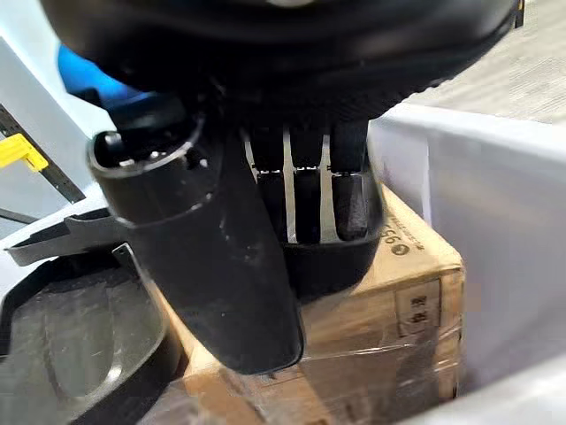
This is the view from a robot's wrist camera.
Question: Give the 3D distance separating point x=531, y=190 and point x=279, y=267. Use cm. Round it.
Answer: 10 cm

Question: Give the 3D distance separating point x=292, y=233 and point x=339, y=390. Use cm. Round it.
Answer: 8 cm

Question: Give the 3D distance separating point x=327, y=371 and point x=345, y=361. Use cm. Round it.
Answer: 1 cm

